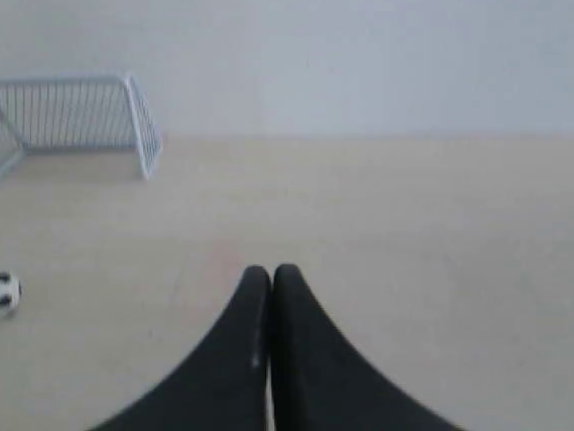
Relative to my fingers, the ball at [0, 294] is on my left.
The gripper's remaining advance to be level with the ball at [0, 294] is 248 mm.
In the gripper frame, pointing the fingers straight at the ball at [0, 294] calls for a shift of 221 mm left and 167 mm down.
